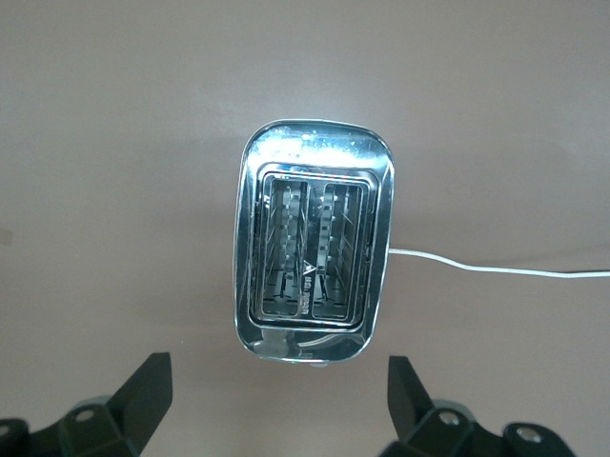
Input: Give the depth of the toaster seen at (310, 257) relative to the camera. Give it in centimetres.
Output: About 37.3 cm.
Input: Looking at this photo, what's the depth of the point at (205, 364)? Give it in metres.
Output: About 0.582 m.
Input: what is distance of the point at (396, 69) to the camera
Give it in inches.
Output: About 20.3 in.
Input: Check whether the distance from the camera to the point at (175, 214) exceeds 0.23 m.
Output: Yes.
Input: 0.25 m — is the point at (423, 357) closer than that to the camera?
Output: No.
